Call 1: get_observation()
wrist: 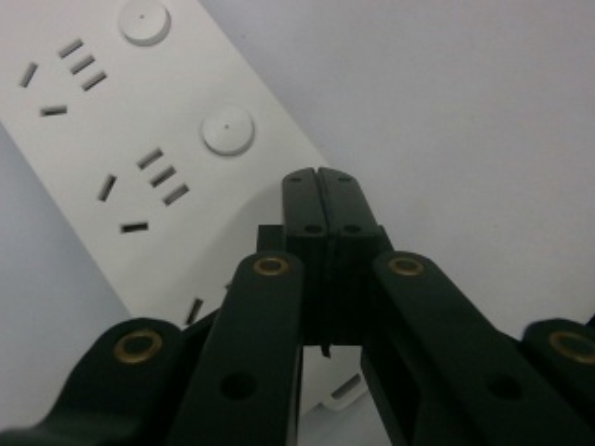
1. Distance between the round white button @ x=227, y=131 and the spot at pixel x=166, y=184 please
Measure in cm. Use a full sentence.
From the round white button @ x=227, y=131 to the spot at pixel x=166, y=184 it is 2.3cm.
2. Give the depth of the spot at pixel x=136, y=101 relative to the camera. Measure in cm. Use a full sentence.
Looking through the camera, the spot at pixel x=136, y=101 is about 11.7cm away.
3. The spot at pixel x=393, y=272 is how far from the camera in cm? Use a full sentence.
The spot at pixel x=393, y=272 appears at a camera distance of 7.4cm.
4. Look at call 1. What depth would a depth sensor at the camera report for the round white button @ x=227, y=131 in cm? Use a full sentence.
The distance from the camera to the round white button @ x=227, y=131 is 11.4cm.
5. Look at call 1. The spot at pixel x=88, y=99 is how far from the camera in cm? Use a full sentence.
The estimated depth of the spot at pixel x=88, y=99 from the camera is 11.7cm.
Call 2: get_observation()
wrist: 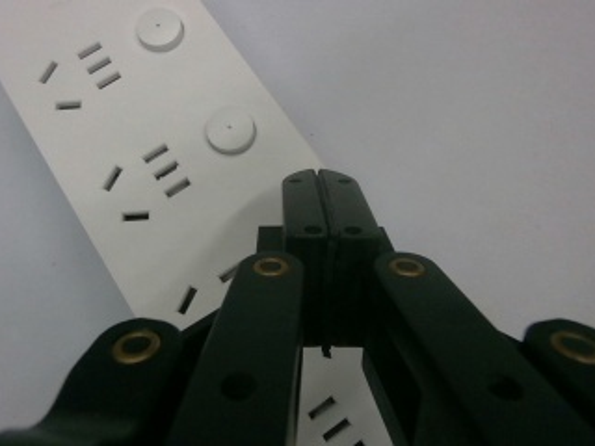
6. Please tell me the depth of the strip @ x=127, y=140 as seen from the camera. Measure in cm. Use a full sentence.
As far as I can tell, the strip @ x=127, y=140 is 12.1cm from the camera.
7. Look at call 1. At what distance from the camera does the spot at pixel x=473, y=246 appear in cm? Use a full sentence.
The spot at pixel x=473, y=246 appears at a camera distance of 14.0cm.
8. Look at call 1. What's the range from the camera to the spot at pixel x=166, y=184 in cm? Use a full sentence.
The picture puts the spot at pixel x=166, y=184 at a depth of 11.3cm.
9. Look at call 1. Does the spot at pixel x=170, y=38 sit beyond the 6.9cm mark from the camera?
yes
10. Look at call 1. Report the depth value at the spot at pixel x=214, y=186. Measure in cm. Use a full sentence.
The estimated depth of the spot at pixel x=214, y=186 from the camera is 11.3cm.
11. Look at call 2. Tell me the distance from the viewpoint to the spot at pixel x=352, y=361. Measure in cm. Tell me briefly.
The spot at pixel x=352, y=361 sits 10.3cm from the camera.
